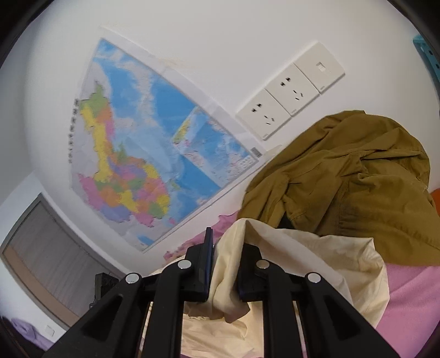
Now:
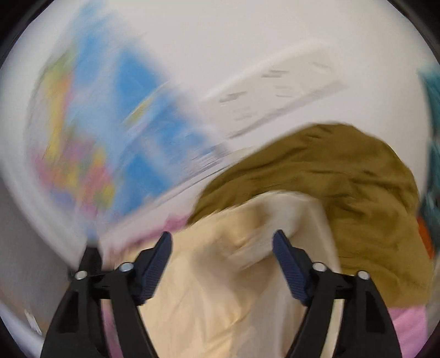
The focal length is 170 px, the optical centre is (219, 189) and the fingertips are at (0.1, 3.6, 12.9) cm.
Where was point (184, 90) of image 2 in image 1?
[220, 105]
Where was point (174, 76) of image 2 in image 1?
[209, 94]
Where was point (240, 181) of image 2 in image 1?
[276, 175]
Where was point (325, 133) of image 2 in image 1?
[337, 122]
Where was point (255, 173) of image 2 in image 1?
[287, 166]
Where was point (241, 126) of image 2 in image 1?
[272, 129]
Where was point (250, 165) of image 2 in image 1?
[282, 160]
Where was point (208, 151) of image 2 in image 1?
[248, 153]
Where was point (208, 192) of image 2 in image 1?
[251, 188]
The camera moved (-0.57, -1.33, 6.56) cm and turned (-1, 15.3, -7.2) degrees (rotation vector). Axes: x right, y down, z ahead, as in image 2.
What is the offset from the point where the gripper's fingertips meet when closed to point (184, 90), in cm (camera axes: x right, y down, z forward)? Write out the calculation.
Same point in image 1: (220, 105)
Lens distortion: too large to triangulate
Depth by eye: about 25.1 cm
Right of the camera: about -6.1 cm
Down from the camera: about -16.9 cm
From the fingertips = (right, down, depth) - fingertips = (-6.1, -16.9, 25.1) - (0.1, 3.6, 12.9) = (-6.2, -20.5, 12.2) cm
Between the fingers? no
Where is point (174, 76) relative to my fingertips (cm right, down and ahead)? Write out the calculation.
Same point in image 1: (209, 94)
Lens distortion: too large to triangulate
Depth by eye: about 23.7 cm
Right of the camera: about -7.8 cm
Down from the camera: about -19.4 cm
From the fingertips = (right, down, depth) - fingertips = (-7.8, -19.4, 23.7) - (0.1, 3.6, 12.9) = (-7.9, -23.0, 10.8) cm
Between the fingers? no
